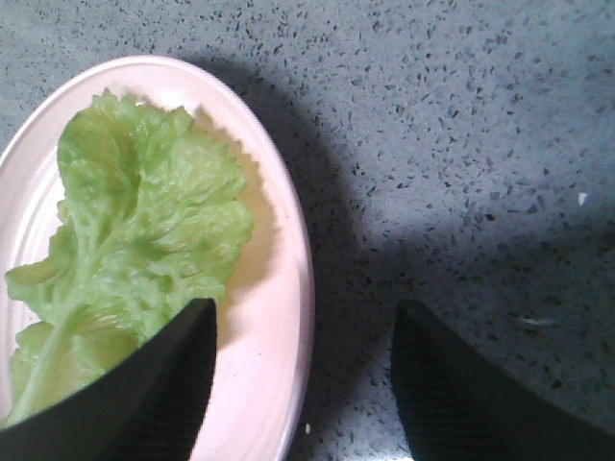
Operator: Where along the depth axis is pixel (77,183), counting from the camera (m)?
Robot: 0.199 metres
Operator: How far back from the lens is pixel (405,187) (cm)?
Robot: 15.7 centimetres
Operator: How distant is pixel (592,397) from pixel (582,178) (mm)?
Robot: 57 millimetres
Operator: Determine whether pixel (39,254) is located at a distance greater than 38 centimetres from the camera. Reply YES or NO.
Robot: NO
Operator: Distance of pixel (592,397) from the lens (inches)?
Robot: 4.8 inches
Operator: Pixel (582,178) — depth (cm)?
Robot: 13.2 centimetres
